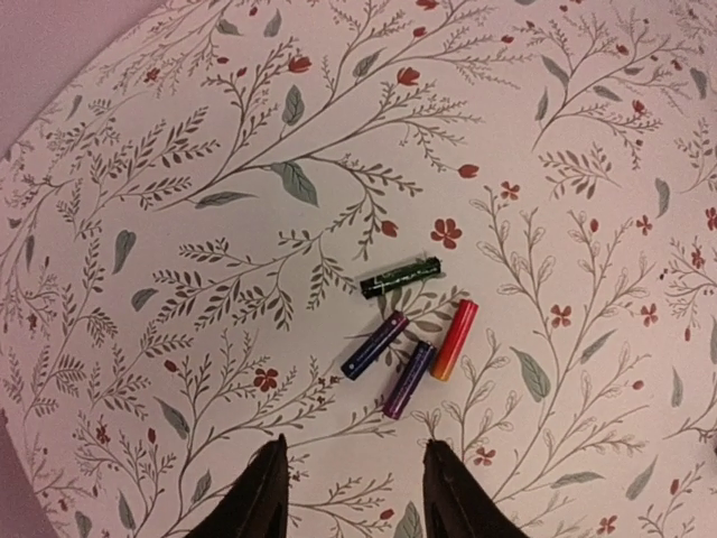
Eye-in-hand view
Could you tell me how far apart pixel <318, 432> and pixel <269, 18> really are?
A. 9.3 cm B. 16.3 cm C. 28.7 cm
C
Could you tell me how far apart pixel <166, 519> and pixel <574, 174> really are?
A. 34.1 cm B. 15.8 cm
A
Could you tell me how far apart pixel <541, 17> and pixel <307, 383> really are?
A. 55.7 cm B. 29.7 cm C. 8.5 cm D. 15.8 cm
B
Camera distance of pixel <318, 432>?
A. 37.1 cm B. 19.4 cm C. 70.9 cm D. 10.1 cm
B
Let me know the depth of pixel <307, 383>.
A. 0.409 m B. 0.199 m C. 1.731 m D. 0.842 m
B
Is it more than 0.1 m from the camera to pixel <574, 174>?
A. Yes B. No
A
